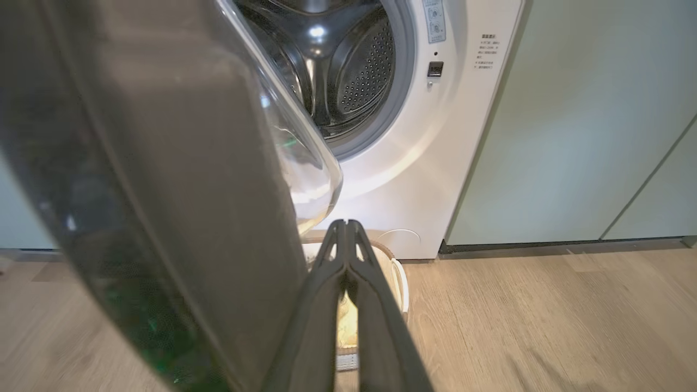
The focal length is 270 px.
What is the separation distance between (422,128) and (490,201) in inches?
9.39

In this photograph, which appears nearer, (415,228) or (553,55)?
(553,55)

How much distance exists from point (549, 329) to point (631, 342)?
17.9 centimetres

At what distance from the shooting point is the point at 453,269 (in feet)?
2.282

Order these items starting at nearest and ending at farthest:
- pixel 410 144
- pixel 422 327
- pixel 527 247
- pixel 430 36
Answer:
pixel 430 36 → pixel 410 144 → pixel 422 327 → pixel 527 247

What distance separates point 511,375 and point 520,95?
1.704 feet

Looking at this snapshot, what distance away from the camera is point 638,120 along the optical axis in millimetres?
450

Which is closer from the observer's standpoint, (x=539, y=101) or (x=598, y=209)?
(x=539, y=101)

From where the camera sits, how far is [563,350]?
535mm

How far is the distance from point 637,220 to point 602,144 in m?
0.328

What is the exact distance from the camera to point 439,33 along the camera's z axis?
372 mm

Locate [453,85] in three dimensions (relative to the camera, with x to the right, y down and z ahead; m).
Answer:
(0.165, -0.165, 0.413)

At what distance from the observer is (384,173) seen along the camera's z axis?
0.520m

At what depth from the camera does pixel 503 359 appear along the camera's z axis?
52.4 cm

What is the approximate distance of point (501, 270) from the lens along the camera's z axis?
69.5 cm

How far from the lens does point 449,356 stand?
1.742 feet

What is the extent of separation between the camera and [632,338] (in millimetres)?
546

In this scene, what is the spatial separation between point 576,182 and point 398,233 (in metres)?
0.385

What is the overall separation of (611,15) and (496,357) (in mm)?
616

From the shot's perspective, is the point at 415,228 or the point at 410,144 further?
the point at 415,228

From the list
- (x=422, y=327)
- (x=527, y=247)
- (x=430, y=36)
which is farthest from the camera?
(x=527, y=247)

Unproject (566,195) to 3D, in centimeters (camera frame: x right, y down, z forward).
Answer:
(47.2, 1.0, 56.2)

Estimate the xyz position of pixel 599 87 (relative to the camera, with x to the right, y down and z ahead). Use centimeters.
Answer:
(40.6, -16.7, 41.0)
